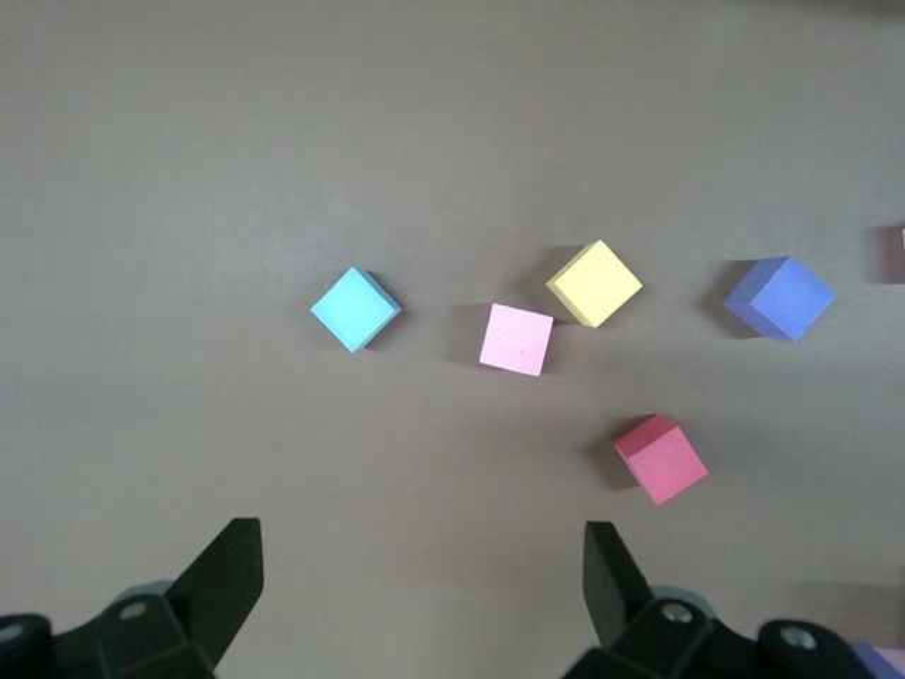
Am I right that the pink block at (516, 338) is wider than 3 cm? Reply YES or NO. YES
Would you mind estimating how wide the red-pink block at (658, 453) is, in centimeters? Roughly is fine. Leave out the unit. 6
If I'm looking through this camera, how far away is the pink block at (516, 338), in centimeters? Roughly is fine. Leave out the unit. 53
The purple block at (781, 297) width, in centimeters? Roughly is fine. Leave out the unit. 8
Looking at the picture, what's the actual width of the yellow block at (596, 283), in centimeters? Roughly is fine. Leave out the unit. 7
